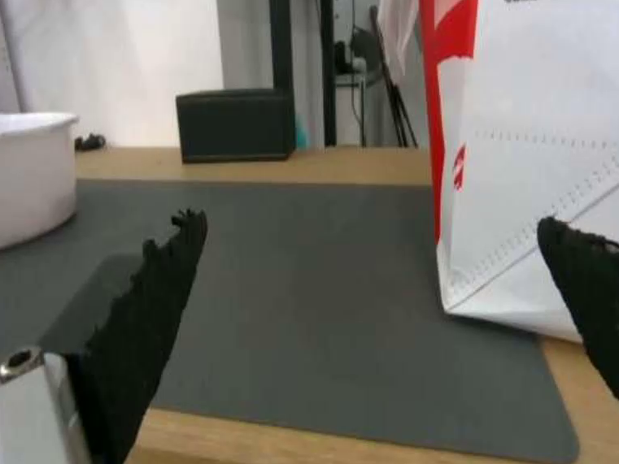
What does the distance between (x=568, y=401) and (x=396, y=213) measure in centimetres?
28.3

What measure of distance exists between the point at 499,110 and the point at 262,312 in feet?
0.692

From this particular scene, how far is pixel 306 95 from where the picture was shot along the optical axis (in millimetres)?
1369

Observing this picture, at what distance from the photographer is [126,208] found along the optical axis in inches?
22.37

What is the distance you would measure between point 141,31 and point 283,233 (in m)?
0.660

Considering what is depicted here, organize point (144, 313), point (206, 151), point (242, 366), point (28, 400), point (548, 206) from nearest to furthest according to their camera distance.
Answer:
1. point (28, 400)
2. point (144, 313)
3. point (548, 206)
4. point (242, 366)
5. point (206, 151)

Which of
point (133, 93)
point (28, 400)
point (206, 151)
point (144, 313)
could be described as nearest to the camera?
point (28, 400)

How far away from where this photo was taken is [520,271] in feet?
0.799

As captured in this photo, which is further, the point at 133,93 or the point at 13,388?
the point at 133,93

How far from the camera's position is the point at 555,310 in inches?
9.21

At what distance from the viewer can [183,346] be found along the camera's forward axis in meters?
0.301

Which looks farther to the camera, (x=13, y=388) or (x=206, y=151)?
(x=206, y=151)

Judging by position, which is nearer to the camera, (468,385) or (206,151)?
(468,385)

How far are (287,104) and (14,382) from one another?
2.345 feet

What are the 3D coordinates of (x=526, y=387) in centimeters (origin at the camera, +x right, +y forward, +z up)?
(13.7, 23.9, -7.3)

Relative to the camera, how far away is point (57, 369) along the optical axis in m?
0.075

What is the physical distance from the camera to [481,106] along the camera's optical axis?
23.8 cm

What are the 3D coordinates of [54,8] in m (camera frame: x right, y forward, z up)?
(-0.587, 0.954, 0.389)

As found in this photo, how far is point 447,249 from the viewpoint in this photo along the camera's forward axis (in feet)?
0.895

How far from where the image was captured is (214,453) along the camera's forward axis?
22.7cm

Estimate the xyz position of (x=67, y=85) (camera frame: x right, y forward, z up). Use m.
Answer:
(-0.578, 0.992, 0.265)

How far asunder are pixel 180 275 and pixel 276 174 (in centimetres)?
56.7

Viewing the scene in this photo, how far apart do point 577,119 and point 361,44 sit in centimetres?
243.5
